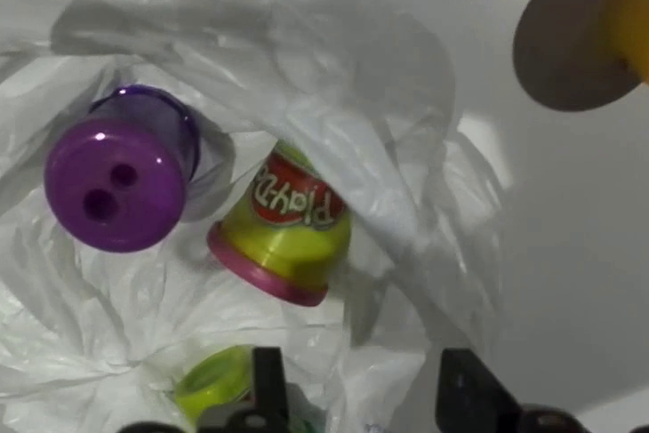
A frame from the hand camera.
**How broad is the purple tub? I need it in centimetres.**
Probably around 4.3 centimetres.

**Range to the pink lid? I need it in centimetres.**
It's roughly 23.0 centimetres from the lens.

